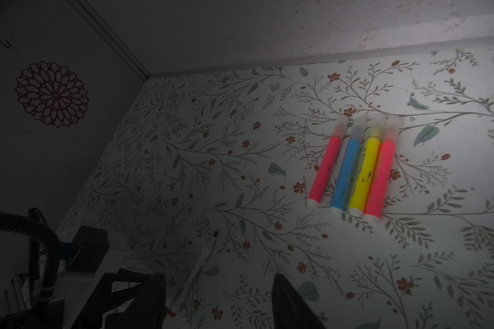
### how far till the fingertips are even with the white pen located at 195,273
approx. 5.9in

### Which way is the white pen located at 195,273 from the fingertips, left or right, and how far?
1.4in left

